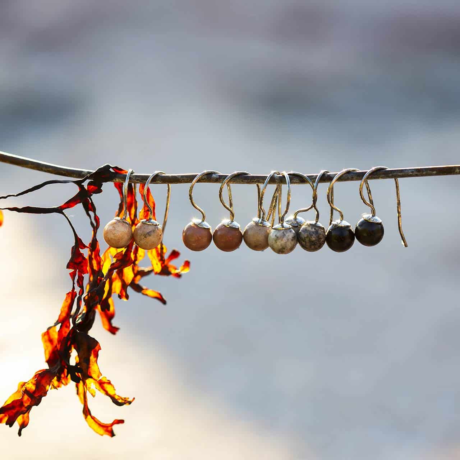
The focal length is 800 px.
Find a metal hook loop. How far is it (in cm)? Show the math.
Pixel: (371, 201)
Edge pixels: (366, 172), (406, 247)
Size in the image = sqrt((406 - 366)**2 + (247 - 172)**2) = 85 px
Actual size ~ 2.3 cm
Distance = focal length * actual size / size in the image = 800 * 2.3 / 85 = 21.6 cm
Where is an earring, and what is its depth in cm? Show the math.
Pixel: (341, 226)
Edge pixels: (337, 172), (339, 251)
Size in the image = sqrt((339 - 337)**2 + (251 - 172)**2) = 79 px
Actual size ~ 2.2 cm
Distance = focal length * actual size / size in the image = 800 * 2.2 / 79 = 22.3 cm
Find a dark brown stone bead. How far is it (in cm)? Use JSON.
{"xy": [196, 237], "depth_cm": 22.5}
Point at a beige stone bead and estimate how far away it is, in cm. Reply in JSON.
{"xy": [256, 235], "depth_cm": 22.3}
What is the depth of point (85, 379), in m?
0.227
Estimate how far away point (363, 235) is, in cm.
22.3
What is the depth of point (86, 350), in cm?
22.2
